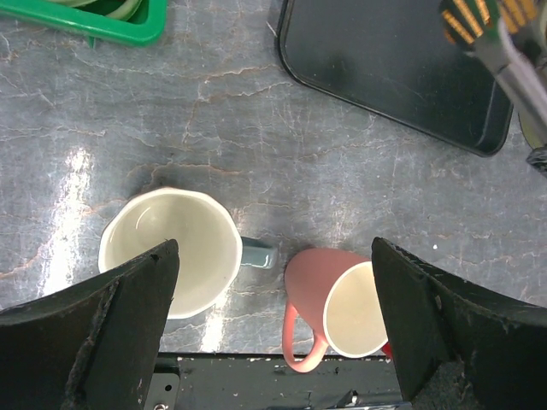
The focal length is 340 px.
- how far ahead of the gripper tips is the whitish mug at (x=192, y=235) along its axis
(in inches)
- 3.0 inches in the pointing direction.
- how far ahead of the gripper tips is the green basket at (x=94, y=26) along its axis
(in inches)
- 5.9 inches in the pointing direction.
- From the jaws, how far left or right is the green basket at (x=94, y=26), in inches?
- 4.7 inches to the left or so.
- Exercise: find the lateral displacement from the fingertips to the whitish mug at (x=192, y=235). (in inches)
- Looks like 2.7 inches to the left.
